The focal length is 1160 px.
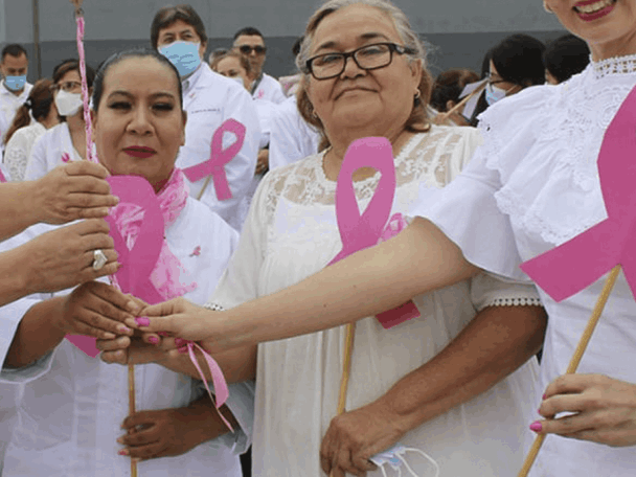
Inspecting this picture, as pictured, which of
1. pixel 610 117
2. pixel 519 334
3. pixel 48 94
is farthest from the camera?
pixel 48 94

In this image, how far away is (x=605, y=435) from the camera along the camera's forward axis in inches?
70.7

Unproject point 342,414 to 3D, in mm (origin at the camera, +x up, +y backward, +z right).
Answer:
(-356, -2365, 48)

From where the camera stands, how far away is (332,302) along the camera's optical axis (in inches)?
88.6

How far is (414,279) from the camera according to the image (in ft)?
7.42

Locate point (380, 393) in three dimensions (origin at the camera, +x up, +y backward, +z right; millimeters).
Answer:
(-317, -2398, 125)

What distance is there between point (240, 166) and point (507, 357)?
372 cm

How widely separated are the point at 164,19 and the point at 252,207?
12.8 ft

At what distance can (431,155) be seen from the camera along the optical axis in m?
2.48

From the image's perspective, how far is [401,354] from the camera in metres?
2.40

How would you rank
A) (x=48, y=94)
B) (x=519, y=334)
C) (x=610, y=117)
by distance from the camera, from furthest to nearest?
(x=48, y=94) > (x=519, y=334) > (x=610, y=117)

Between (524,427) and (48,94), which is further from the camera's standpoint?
(48,94)

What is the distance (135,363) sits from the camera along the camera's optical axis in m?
2.41

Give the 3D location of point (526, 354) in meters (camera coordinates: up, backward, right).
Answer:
(-0.23, -2.38, 0.41)

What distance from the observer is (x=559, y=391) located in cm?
181

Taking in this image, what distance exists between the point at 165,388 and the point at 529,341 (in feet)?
2.70

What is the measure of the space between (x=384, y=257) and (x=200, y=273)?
1.99 ft

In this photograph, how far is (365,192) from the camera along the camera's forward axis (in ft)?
8.15

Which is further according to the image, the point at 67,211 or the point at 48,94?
the point at 48,94

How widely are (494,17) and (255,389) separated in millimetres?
14643

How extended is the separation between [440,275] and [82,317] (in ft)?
2.45

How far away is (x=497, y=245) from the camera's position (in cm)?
221

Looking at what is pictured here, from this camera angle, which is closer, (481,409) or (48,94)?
(481,409)
